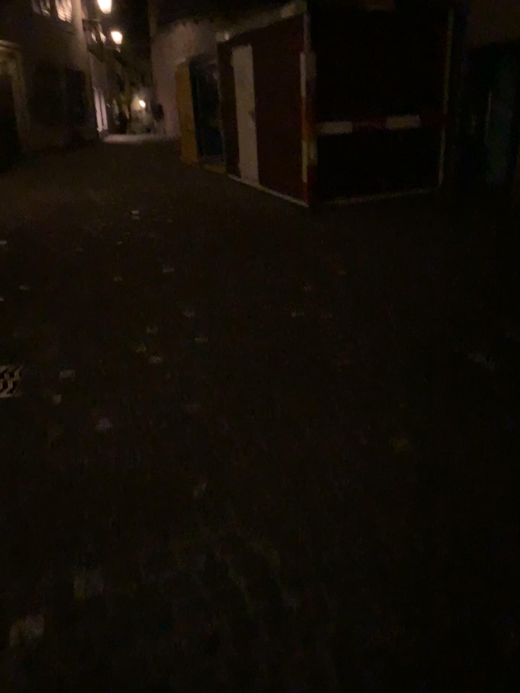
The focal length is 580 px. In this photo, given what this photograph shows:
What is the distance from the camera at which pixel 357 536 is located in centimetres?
193

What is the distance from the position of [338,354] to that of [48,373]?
1.66m

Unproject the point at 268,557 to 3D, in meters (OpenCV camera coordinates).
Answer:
(0.03, 0.71, 1.87)

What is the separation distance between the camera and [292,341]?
11.5 ft

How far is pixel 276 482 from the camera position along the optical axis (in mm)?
2230

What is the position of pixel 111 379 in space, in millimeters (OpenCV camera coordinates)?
(-814, 221, 3182)

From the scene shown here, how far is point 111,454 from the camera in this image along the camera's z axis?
8.15 feet

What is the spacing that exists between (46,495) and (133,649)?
851 millimetres

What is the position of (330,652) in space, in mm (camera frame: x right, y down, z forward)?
(192, 841, 1549)

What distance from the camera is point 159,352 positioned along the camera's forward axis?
348cm

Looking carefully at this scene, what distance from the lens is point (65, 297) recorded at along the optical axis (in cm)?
465

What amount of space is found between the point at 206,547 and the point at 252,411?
35.7 inches

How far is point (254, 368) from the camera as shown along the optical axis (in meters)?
3.18

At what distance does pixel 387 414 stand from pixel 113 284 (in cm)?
299

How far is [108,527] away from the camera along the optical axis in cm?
204

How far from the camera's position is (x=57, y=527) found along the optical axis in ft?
6.74

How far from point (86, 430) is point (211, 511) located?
2.94 feet
